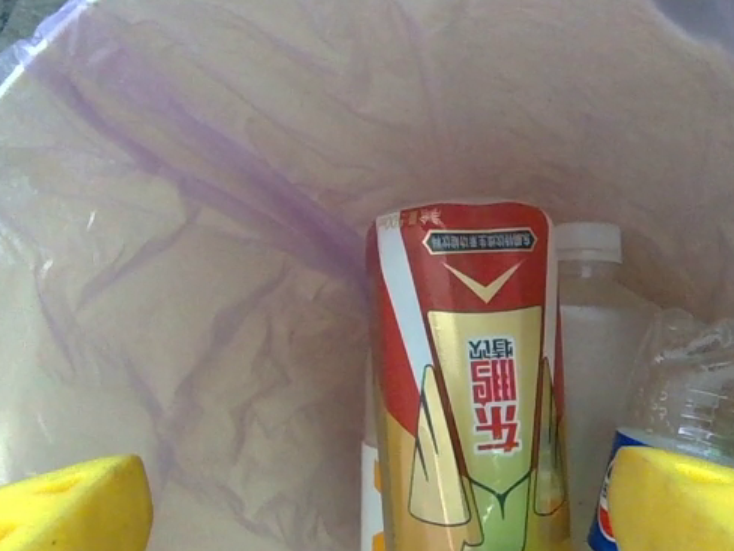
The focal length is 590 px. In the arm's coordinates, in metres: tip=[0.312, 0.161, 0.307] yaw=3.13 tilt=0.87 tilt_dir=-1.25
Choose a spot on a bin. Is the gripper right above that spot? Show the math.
Bin: pixel (125, 253)
Spot straight below the gripper: (498, 478)
Error right in the image ≈ -0.104 m
Error up in the image ≈ 0.071 m
Image right, in the arm's axes = (cos(yaw), sin(yaw)) = (cos(3.13), sin(3.13)) = (-1.000, 0.012)
Image up, in the arm's axes = (-sin(yaw), cos(yaw)) = (-0.012, -1.000)
Move = error right × image right + error up × image up = -0.104 × (-1.000, 0.012) + 0.071 × (-0.012, -1.000) = (0.103, -0.072) m
Target = tip + move = (0.312, 0.161) + (0.103, -0.072) = (0.415, 0.089) m
Distance to move = √(0.103² + (-0.072)²) = 0.126 m
Lined up (within 0.02 m)? 0.126 ≥ 0.02, so no
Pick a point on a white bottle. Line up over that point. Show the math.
White bottle: pixel (606, 318)
Spot straight below the gripper: (498, 478)
Error right in the image ≈ 0.039 m
Error up in the image ≈ 0.059 m
Image right, in the arm's axes = (cos(yaw), sin(yaw)) = (cos(3.13), sin(3.13)) = (-1.000, 0.012)
Image up, in the arm's axes = (-sin(yaw), cos(yaw)) = (-0.012, -1.000)
Move = error right × image right + error up × image up = 0.039 × (-1.000, 0.012) + 0.059 × (-0.012, -1.000) = (-0.040, -0.059) m
Target = tip + move = (0.312, 0.161) + (-0.040, -0.059) = (0.272, 0.102) m
Distance to move = √((-0.040)² + (-0.059)²) = 0.071 m
Lined up before moving (within 0.02 m)? 0.071 ≥ 0.02, so no
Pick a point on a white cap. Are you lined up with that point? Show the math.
White cap: pixel (579, 241)
Spot straight below the gripper: (498, 478)
Error right in the image ≈ 0.034 m
Error up in the image ≈ 0.097 m
Image right, in the arm's axes = (cos(yaw), sin(yaw)) = (cos(3.13), sin(3.13)) = (-1.000, 0.012)
Image up, in the arm's axes = (-sin(yaw), cos(yaw)) = (-0.012, -1.000)
Move = error right × image right + error up × image up = 0.034 × (-1.000, 0.012) + 0.097 × (-0.012, -1.000) = (-0.035, -0.097) m
Target = tip + move = (0.312, 0.161) + (-0.035, -0.097) = (0.277, 0.064) m
Distance to move = √((-0.035)² + (-0.097)²) = 0.103 m
Lined up (within 0.02 m)? 0.103 ≥ 0.02, so no
